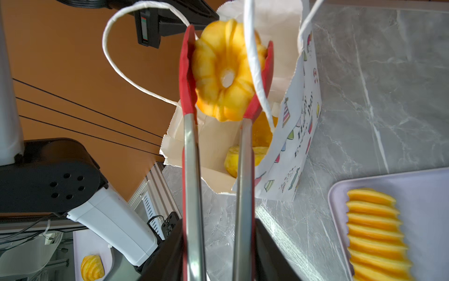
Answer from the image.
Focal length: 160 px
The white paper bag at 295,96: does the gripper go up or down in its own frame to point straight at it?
up
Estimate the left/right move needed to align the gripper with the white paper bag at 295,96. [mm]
right by 71 mm
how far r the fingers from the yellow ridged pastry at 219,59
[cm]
around 10.6 cm
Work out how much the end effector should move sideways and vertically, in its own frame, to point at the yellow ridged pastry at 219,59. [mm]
left by 2 mm and up by 84 mm
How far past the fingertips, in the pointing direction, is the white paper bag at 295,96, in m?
around 0.089 m
